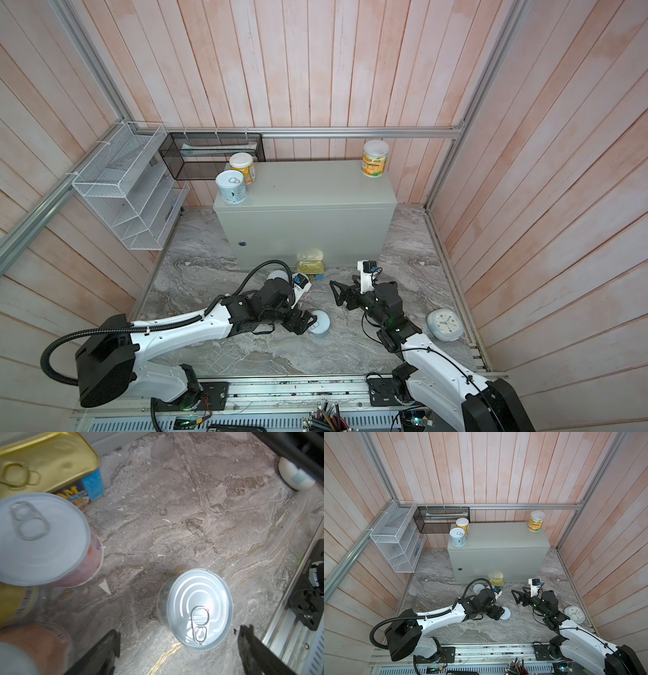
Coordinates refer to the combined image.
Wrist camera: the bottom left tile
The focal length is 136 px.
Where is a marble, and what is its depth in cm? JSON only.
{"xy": [197, 494], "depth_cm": 24.6}
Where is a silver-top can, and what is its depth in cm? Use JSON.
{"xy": [197, 608], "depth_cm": 13.9}
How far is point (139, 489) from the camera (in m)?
0.214
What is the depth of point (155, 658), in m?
0.173
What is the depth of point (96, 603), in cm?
16.6
